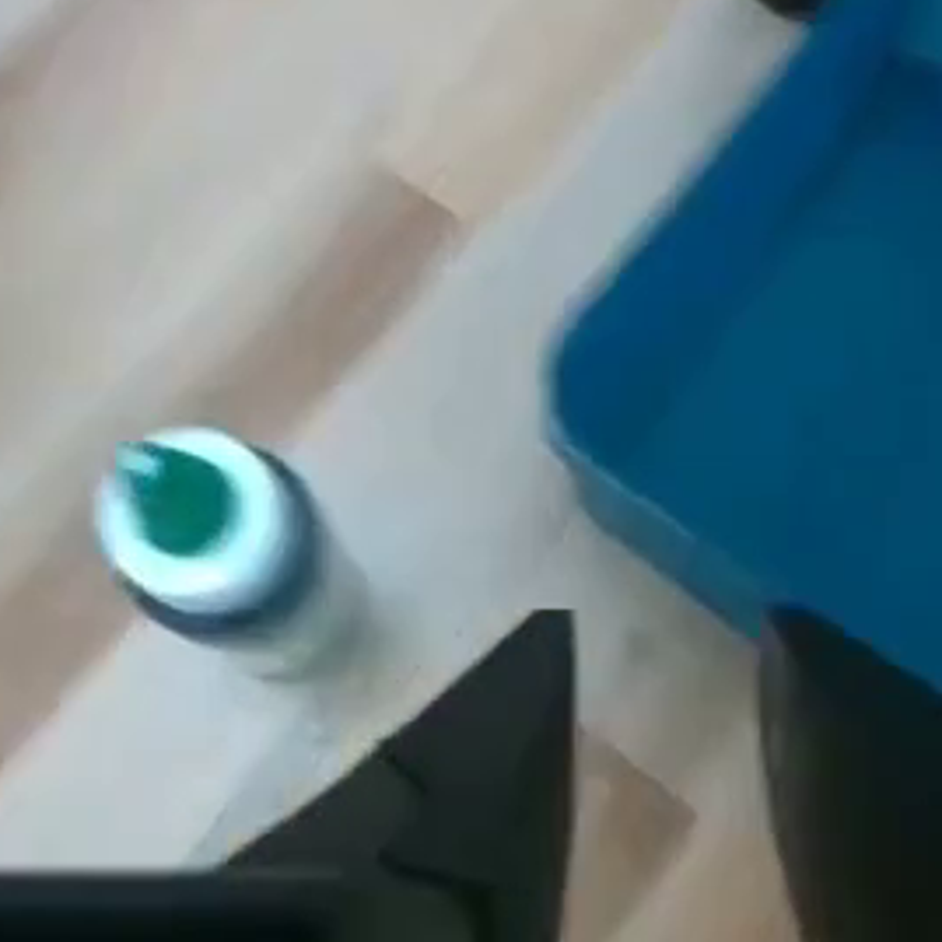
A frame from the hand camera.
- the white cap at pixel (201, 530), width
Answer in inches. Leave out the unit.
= 1.2
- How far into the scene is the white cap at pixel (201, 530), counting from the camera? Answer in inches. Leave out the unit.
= 6.7
